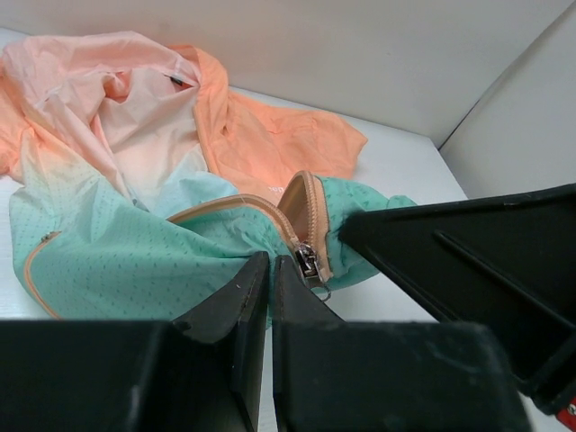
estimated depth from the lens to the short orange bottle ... not found
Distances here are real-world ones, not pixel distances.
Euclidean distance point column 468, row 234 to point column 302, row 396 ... 0.114 meters
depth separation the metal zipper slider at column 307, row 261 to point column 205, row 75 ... 0.447 meters
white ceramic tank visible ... N
